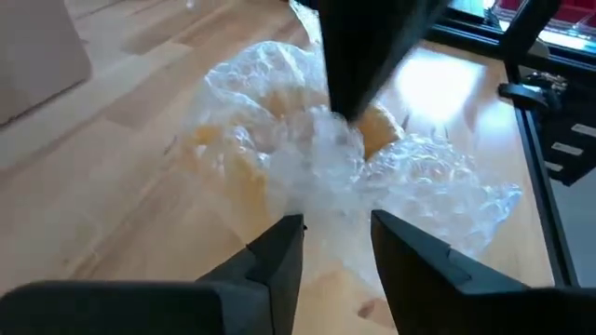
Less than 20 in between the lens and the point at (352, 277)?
yes
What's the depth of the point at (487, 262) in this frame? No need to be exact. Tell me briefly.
The scene depth at the point at (487, 262) is 9 in.
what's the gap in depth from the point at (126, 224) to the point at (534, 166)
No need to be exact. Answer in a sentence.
Subtracting the depth of the point at (126, 224) from that of the point at (534, 166) gives 4 in.
